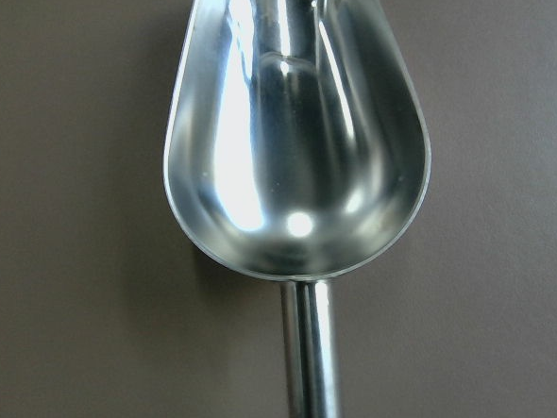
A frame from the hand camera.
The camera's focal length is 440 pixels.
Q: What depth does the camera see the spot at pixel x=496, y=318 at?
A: 0.189 metres
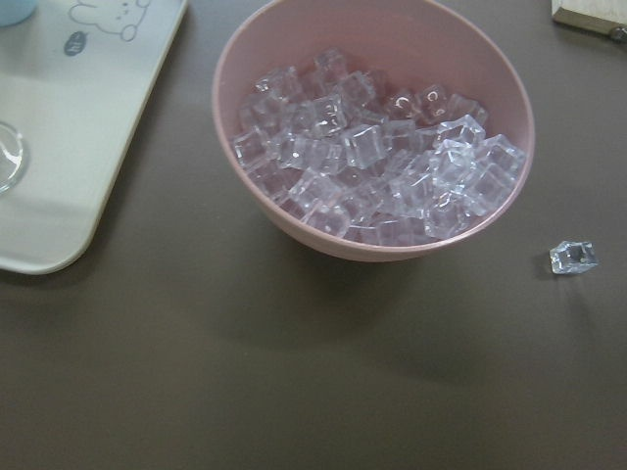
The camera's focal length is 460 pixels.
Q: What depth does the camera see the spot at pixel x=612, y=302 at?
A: 0.332 metres
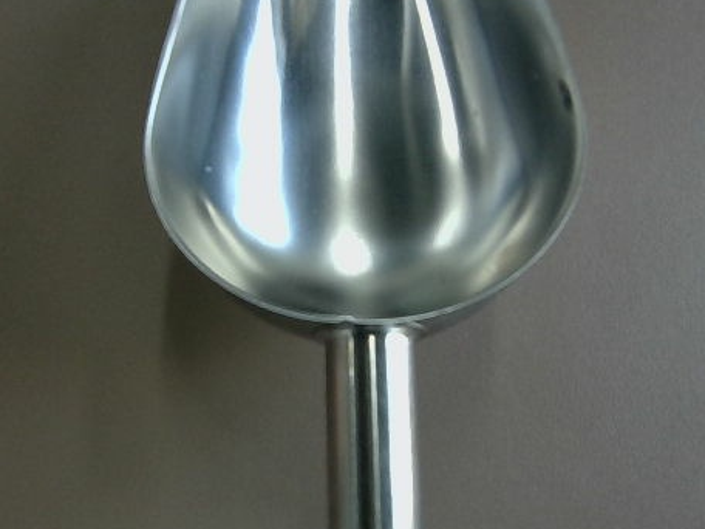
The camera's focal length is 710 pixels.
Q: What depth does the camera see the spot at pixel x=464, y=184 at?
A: 0.171 metres
